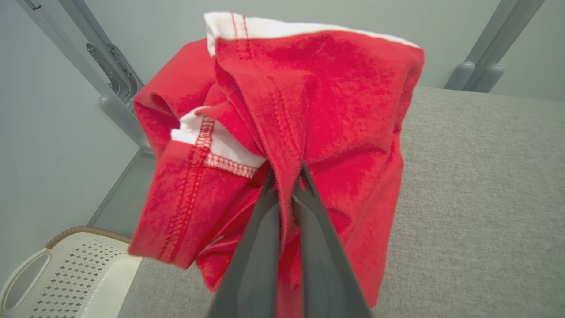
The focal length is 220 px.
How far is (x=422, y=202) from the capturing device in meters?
0.165

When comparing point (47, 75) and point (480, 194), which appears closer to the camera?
point (480, 194)

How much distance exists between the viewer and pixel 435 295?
13.0 cm

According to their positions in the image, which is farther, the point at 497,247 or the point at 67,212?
the point at 67,212

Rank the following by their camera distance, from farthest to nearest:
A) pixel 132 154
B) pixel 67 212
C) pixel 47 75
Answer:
pixel 132 154 → pixel 67 212 → pixel 47 75

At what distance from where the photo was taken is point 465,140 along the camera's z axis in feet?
0.642

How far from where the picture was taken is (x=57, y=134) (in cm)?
38.9

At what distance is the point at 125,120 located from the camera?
1.694ft

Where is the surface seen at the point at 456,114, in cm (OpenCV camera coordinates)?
(18.1, -3.9, 21.9)

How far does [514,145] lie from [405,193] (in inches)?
4.81

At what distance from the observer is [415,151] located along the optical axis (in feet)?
0.635

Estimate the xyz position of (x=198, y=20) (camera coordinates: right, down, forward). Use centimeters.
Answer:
(-20.4, -32.5, 52.3)

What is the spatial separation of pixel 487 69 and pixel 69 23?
3.363ft

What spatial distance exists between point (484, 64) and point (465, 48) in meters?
0.066

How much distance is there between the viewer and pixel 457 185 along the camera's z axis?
170mm

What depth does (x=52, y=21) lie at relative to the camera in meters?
0.350

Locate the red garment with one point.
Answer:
(335, 88)

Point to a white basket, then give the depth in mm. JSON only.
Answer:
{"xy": [66, 274], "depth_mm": 394}

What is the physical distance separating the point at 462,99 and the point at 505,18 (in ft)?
1.096
